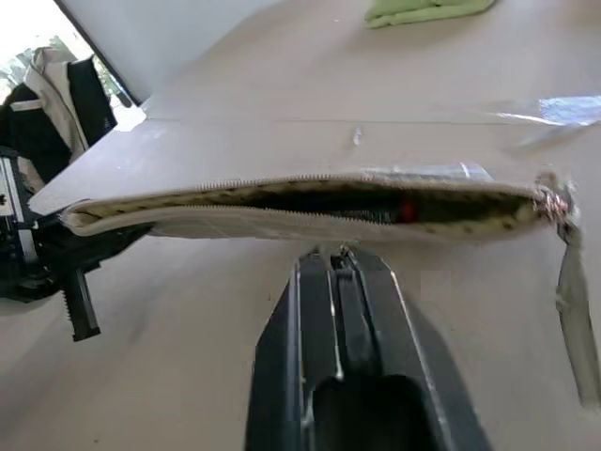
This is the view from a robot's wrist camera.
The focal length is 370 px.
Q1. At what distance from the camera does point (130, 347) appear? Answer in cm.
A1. Maybe 25.7 centimetres.

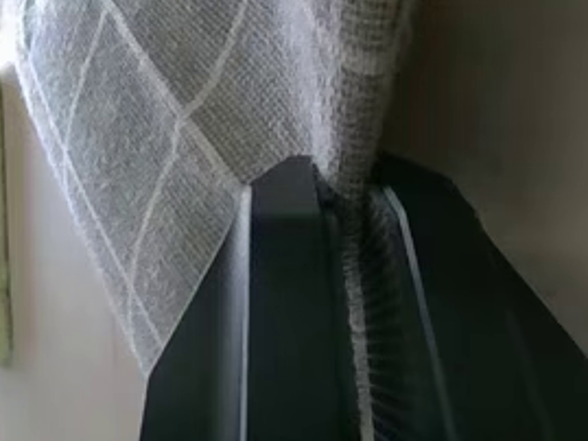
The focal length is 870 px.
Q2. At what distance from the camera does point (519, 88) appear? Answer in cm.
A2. Maybe 8.6 centimetres.

